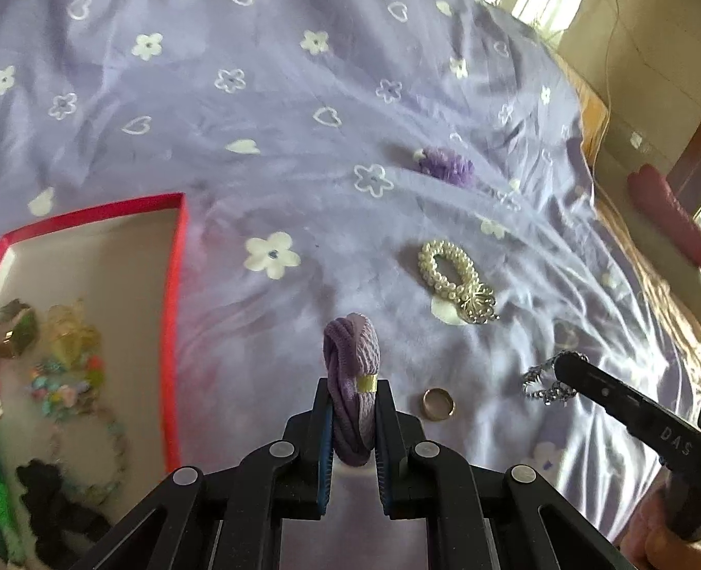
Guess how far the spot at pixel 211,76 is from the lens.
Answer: Around 33.5cm.
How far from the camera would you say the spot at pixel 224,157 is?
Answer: Its depth is about 28.5cm.
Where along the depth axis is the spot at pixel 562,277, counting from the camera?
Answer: 31.7cm, roughly.
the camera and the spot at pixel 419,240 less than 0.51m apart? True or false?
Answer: true
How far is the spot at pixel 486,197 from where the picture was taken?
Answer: 39.4cm from the camera.
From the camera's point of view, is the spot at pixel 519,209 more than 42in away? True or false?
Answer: false
